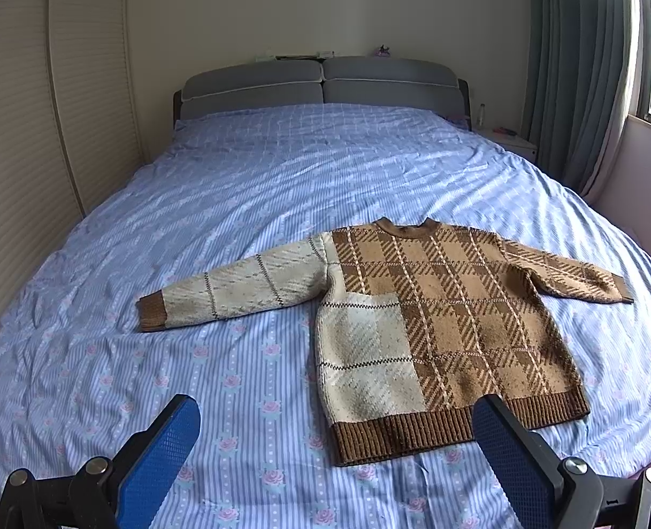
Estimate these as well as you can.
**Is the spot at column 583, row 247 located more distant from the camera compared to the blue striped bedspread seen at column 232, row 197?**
no

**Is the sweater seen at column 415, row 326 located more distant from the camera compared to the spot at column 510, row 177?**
no

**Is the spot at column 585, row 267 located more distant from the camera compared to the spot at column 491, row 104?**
no

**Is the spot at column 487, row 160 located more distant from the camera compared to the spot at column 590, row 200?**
no

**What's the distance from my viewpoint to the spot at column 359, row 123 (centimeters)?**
148.4

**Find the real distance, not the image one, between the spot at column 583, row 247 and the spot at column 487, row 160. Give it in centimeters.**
70.4

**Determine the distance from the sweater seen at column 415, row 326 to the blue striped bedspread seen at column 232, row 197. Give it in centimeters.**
59.5

